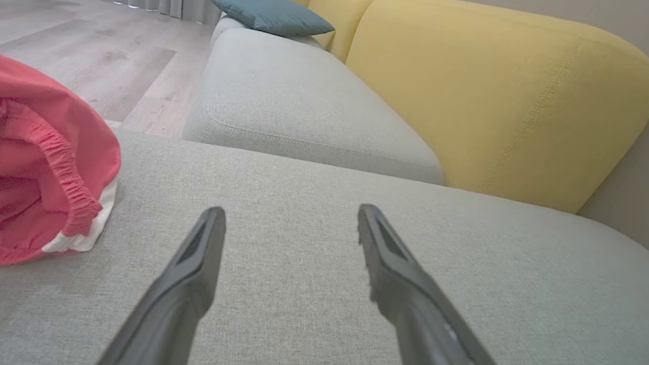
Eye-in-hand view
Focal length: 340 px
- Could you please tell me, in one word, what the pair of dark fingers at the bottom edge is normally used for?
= Gripping
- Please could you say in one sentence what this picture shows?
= It shows a close view across a grey and yellow sofa with a pinkish-red piece of fabric on its left side.
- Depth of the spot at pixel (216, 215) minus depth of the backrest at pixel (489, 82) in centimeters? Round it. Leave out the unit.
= -67
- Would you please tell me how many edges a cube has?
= A cube has twelve edges.
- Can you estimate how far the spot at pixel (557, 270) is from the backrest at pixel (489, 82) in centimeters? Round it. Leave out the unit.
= 48
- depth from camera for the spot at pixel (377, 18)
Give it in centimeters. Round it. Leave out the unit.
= 141
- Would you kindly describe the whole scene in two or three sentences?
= A light grey sofa with yellow back cushions fills most of the view, and a teal pillow rests on it towards the back. A bunched pinkish-red cloth with a white edge lies on the left. Pale wood-look flooring is visible in the upper left.
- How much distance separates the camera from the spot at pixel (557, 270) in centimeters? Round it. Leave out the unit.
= 42
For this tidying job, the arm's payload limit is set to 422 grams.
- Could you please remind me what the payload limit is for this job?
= 422 grams
